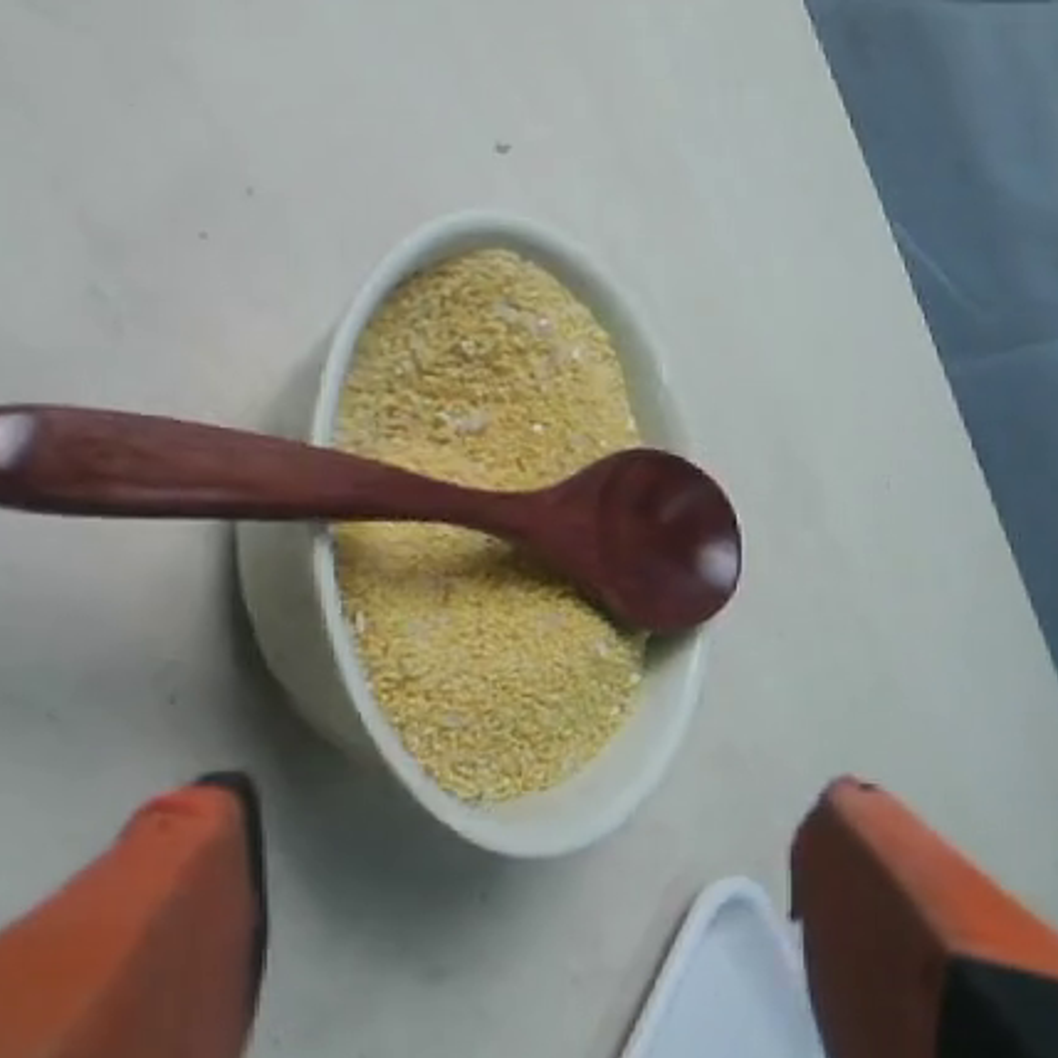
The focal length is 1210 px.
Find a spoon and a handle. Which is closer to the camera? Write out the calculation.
Spoon: at (639, 525), depth: about 26.1 cm
Handle: at (45, 458), depth: about 15.7 cm
Comparison: 15.7 < 26.1
Closer to the camera: handle
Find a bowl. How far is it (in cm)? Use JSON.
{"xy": [285, 557], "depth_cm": 20.7}
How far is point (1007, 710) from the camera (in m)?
0.62
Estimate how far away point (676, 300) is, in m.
0.40
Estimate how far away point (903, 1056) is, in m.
0.10
